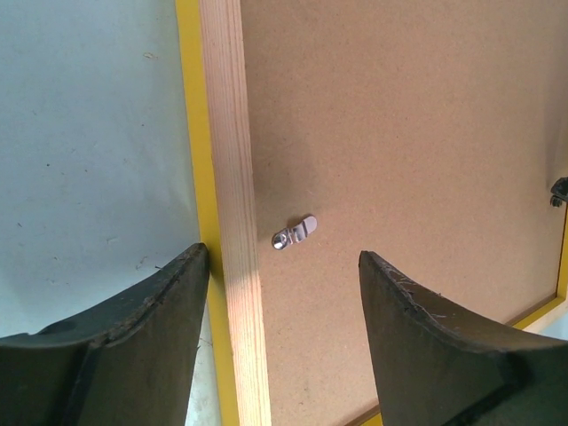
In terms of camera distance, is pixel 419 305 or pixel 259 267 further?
pixel 259 267

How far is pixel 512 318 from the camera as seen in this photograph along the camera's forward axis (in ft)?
1.024

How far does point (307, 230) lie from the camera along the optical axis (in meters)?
0.172

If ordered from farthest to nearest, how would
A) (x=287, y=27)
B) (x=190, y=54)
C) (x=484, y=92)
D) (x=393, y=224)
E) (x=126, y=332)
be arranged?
(x=484, y=92), (x=393, y=224), (x=287, y=27), (x=190, y=54), (x=126, y=332)

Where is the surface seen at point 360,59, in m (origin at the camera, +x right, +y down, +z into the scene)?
(0.036, -0.071, 0.176)

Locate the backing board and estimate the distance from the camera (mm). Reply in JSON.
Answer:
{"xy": [411, 134], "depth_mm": 204}

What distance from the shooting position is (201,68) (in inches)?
5.04

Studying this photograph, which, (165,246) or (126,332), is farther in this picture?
(165,246)

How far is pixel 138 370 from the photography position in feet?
0.261

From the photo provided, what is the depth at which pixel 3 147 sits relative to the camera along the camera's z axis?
11.3 cm

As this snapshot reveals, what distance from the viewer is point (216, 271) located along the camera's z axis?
145 mm

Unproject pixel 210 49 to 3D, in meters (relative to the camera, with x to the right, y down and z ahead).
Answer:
(-0.025, -0.055, 0.129)

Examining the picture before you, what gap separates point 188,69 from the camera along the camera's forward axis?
0.436ft

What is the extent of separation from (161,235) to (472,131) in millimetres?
199

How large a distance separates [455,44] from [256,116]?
5.43 inches

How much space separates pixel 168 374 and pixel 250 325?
0.058 metres

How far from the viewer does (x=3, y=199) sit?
11.4 cm

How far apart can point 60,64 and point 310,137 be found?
0.095 metres
